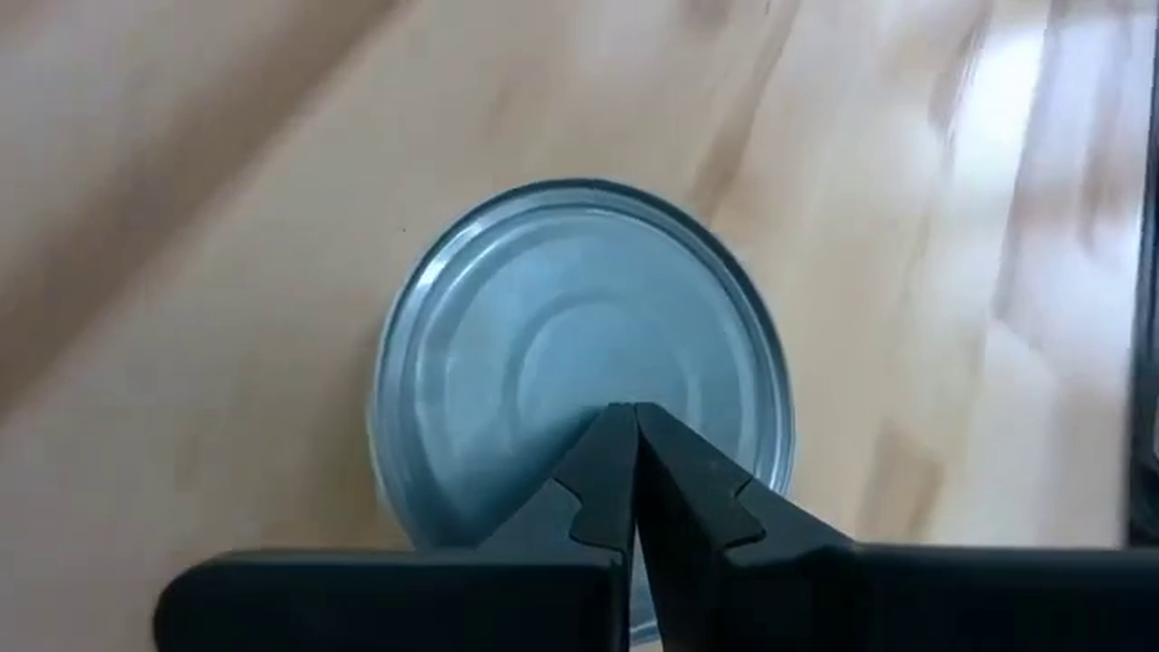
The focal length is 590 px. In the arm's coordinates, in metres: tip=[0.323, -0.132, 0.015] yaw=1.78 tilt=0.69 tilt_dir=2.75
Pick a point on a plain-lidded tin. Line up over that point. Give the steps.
Plain-lidded tin: pixel (576, 306)
Where the gripper would land: (579, 437)
Gap right in the image: about -0.009 m
Gap up in the image: about 0.026 m
Image right, in the arm's axes = (cos(yaw), sin(yaw)) = (cos(1.78), sin(1.78)) = (-0.208, 0.978)
Image up, in the arm's axes = (-sin(yaw), cos(yaw)) = (-0.978, -0.208)
Move = gap right * image right + gap up * image up = -0.009 * (-0.208, 0.978) + 0.026 * (-0.978, -0.208) = (-0.024, -0.014) m
Goal = tip + move = (0.323, -0.132) + (-0.024, -0.014) = (0.299, -0.146) m
Length of the move = sqrt((-0.024)^2 + (-0.014)^2) = 0.028 m
Lined up before moving (within 0.02 m)? 0.028 >= 0.02, so no
